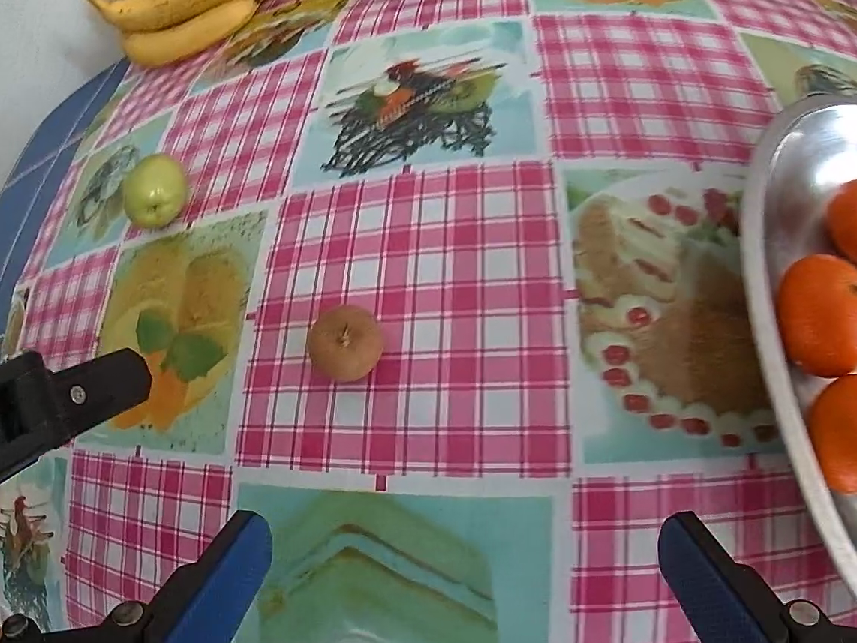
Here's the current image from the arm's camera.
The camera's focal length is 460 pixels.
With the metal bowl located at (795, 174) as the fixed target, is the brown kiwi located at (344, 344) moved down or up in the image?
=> Up.
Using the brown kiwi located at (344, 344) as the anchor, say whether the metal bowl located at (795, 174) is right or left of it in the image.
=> Right.
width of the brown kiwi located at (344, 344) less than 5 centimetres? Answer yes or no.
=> Yes.
